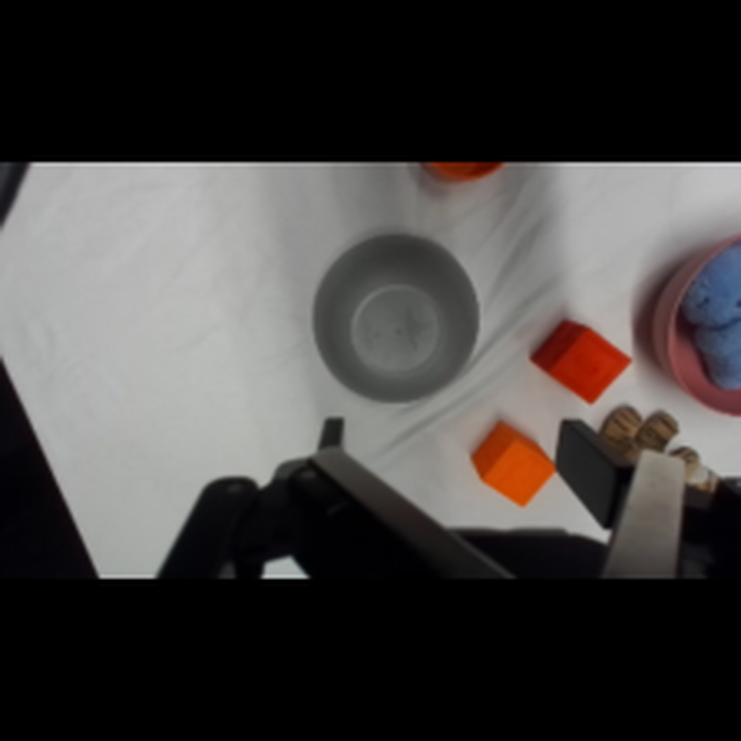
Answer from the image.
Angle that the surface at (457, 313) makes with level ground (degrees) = 33
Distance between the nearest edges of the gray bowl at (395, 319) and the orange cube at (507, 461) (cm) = 8.4
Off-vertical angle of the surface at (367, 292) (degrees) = 67
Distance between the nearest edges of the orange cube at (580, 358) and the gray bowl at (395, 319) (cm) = 7.0
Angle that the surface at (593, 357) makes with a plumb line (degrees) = 88
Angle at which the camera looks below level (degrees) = 77
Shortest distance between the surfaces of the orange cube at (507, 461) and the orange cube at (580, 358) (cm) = 6.1
